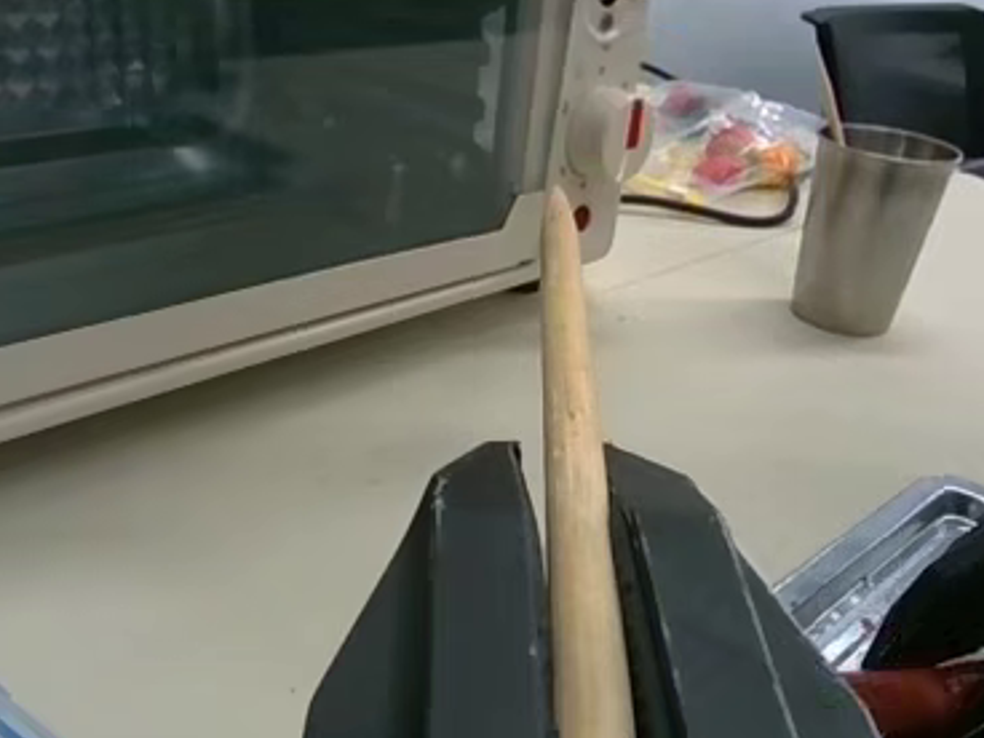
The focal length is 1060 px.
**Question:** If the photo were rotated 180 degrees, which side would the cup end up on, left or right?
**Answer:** left

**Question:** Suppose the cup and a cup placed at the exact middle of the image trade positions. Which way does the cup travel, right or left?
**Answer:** left

